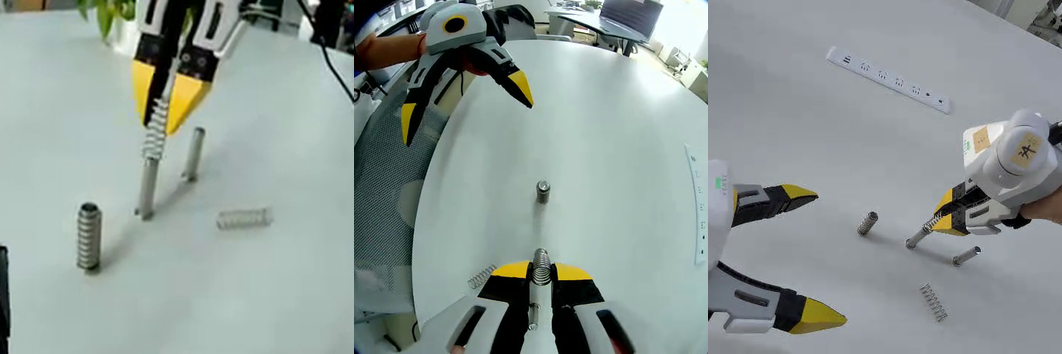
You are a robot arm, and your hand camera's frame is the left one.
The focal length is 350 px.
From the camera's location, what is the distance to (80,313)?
0.21 m

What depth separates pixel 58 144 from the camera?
0.38 meters

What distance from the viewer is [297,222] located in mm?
331

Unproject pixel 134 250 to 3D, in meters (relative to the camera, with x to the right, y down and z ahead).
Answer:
(-0.033, 0.059, 0.268)

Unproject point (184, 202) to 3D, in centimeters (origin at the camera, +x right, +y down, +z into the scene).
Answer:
(0.8, 2.5, 33.1)

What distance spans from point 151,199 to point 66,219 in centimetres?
7.4

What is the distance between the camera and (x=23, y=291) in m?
0.21

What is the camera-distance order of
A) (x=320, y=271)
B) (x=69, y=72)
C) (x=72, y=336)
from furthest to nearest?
(x=69, y=72), (x=320, y=271), (x=72, y=336)

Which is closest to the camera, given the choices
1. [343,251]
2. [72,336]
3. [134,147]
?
[72,336]

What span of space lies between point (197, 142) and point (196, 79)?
11.7 centimetres

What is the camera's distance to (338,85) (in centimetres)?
89.3

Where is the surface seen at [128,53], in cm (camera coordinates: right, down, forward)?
(-11.4, -28.1, 75.0)

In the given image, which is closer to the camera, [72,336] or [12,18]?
[72,336]

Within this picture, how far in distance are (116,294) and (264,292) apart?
0.11 m

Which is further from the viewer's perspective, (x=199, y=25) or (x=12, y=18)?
(x=12, y=18)

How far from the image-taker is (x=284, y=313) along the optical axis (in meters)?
0.23

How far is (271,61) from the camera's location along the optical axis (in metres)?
1.01

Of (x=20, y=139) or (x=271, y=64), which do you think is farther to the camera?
(x=271, y=64)

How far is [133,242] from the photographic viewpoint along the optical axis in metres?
0.27

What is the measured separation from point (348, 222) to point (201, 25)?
0.854ft

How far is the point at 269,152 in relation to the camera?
1.493 feet

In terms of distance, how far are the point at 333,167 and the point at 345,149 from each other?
0.274 ft

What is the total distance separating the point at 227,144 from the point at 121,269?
0.846 feet
